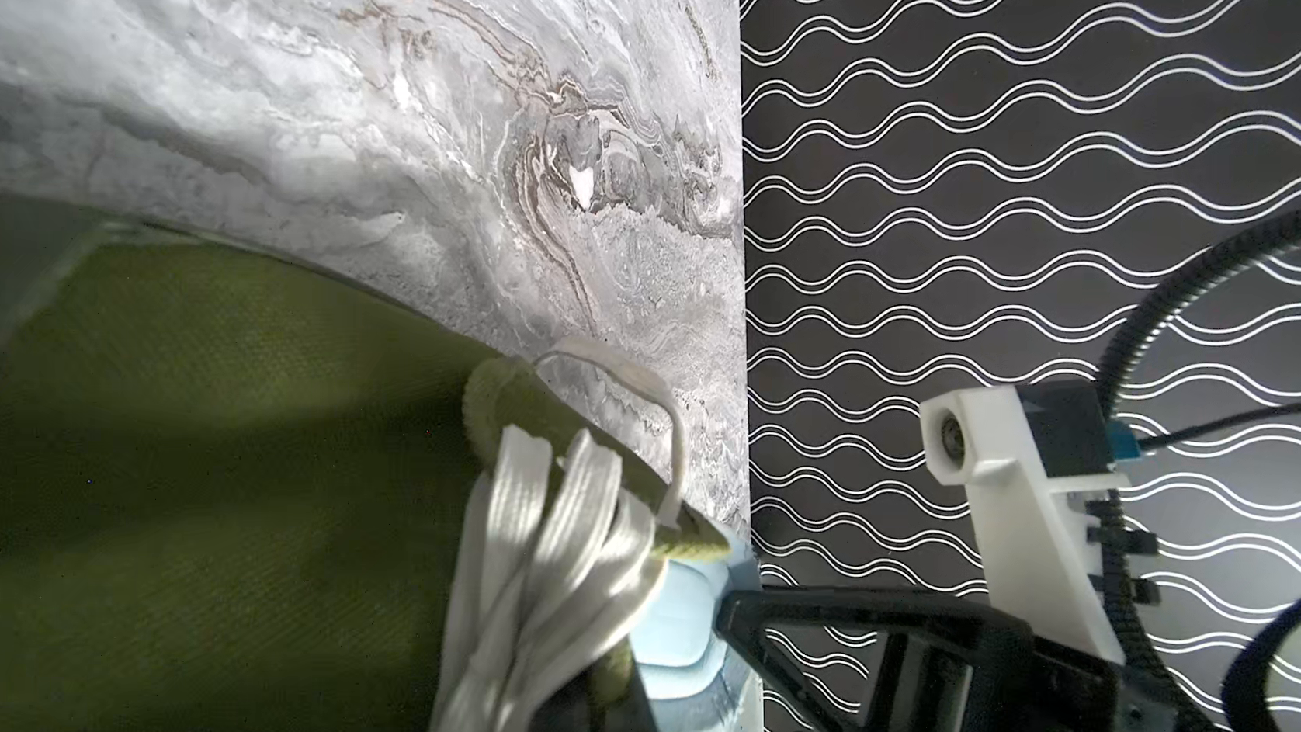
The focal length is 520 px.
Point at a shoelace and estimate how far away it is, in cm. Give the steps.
Position in the image: (556, 583)
Endpoints: (451, 589), (628, 632)
Size in the image = √((628 − 451)² + (632 − 589)²) = 182 px
Actual size ≈ 2.8 cm
Distance from the camera = focal length × actual size / size in the image = 520 × 2.8 / 182 = 8.0 cm
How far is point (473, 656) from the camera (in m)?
0.08
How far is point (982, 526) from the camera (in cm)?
22.8
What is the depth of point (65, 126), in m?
0.09
